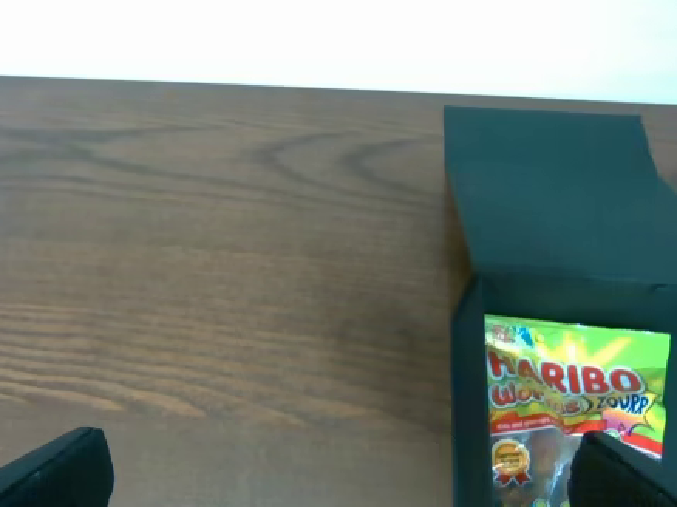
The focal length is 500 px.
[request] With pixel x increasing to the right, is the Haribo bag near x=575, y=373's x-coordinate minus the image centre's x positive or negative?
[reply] positive
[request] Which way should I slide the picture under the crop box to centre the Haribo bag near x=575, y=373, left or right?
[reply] left
